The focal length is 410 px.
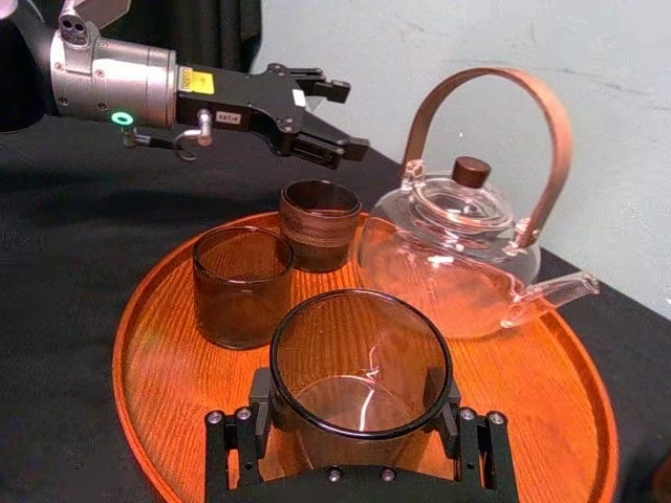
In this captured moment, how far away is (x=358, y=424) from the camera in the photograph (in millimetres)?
186

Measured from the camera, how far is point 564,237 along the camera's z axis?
0.480 m

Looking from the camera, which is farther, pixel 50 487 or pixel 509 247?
pixel 509 247

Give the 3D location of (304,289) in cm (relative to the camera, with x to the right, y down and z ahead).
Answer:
(-2.8, 2.7, 35.3)

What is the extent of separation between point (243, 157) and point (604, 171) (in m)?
0.450

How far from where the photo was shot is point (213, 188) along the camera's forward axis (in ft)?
1.640

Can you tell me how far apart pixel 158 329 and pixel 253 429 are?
0.171 meters

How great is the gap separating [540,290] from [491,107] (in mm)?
318

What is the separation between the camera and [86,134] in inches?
22.97

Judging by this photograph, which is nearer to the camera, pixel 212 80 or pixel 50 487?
pixel 50 487

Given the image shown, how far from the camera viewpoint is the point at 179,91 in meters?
0.311

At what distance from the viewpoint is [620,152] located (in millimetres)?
415

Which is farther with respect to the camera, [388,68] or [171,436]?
[388,68]

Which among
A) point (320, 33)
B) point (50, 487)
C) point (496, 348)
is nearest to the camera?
point (50, 487)

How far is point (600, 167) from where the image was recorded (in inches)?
17.04

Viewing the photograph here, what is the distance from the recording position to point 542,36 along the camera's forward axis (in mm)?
448

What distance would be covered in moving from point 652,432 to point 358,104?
617 mm

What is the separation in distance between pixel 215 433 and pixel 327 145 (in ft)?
0.790

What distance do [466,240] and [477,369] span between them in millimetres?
96

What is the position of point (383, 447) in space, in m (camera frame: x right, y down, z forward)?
(0.017, 0.069, 0.149)

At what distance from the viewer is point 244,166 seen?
56.8cm

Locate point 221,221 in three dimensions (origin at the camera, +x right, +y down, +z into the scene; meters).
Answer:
(-0.122, -0.038, 0.436)

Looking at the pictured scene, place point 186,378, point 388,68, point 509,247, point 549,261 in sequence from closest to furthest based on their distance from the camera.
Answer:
point 186,378
point 509,247
point 549,261
point 388,68
